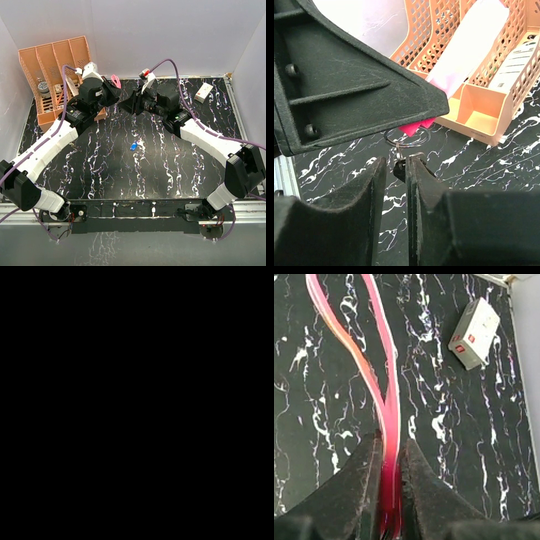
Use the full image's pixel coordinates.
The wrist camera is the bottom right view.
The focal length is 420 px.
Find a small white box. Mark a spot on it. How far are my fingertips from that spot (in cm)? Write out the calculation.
Where the fingertips would meet: at (391, 443), depth ~ 14.9 cm
Small white box: at (475, 335), depth ~ 66.5 cm
Forward = object depth - fingertip depth = 66.5 - 14.9 = 51.6 cm
Right of the fingertips ~ 12.7 cm
Down from the fingertips ~ -10.5 cm
Straight-line distance = sqrt(forward**2 + right**2 + down**2) = sqrt(51.6**2 + 12.7**2 + (-10.5)**2) = 54.2 cm
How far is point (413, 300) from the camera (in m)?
0.643
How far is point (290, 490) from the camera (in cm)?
44.0
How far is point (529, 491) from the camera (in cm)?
71.5
